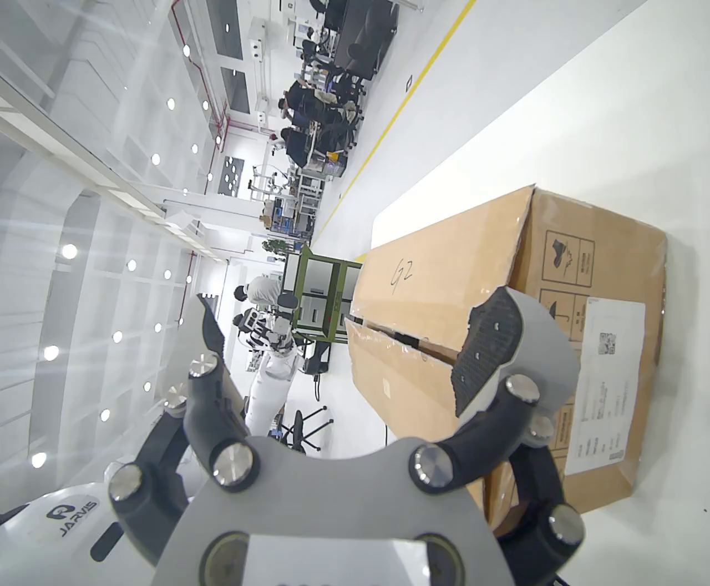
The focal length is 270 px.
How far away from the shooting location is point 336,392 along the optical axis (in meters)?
3.199

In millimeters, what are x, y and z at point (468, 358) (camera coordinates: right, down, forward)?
(41, 26, 90)

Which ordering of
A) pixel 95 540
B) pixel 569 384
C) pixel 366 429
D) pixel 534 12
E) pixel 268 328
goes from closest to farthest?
pixel 569 384, pixel 95 540, pixel 268 328, pixel 534 12, pixel 366 429

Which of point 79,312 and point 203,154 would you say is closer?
point 79,312

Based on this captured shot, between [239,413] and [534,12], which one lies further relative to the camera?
[534,12]

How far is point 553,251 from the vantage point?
0.168 metres

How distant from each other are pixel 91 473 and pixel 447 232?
673.3 cm

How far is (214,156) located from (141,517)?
25.768 feet

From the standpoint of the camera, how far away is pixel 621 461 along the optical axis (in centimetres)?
19.2

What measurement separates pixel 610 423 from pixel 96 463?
22.202 feet

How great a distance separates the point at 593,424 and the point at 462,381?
0.186 m

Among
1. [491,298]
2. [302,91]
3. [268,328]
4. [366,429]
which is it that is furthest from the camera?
[302,91]

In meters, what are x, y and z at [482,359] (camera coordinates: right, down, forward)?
(0.042, 0.025, 0.083)

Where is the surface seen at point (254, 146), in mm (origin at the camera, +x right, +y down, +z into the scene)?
(-2354, -3281, 6358)

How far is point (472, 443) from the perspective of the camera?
2.37 inches

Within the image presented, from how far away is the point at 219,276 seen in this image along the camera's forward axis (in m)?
7.015

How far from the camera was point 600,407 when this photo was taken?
18.3 centimetres

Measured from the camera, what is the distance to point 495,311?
90mm

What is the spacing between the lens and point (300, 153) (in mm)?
4070

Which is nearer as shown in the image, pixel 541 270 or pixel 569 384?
pixel 569 384

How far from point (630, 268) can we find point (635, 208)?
0.095m

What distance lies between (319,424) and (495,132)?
370.7 centimetres

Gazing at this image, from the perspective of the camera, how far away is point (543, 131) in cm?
34.8
